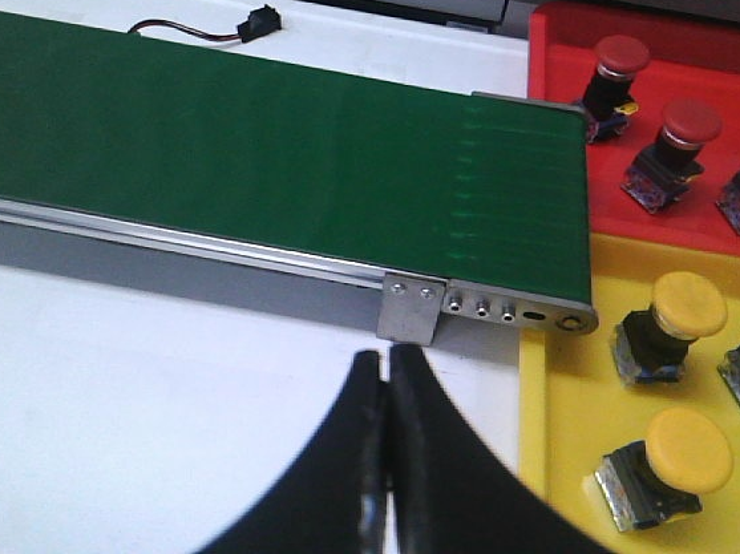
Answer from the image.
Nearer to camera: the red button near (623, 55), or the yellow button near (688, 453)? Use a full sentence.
Of the yellow button near (688, 453) and the red button near (623, 55), the one nearer the lens is the yellow button.
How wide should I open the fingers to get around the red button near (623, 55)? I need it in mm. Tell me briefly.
Edge to edge, the red button near (623, 55) spans 36mm.
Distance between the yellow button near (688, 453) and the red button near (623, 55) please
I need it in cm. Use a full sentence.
The segment joining the yellow button near (688, 453) and the red button near (623, 55) has a length of 28.0cm.
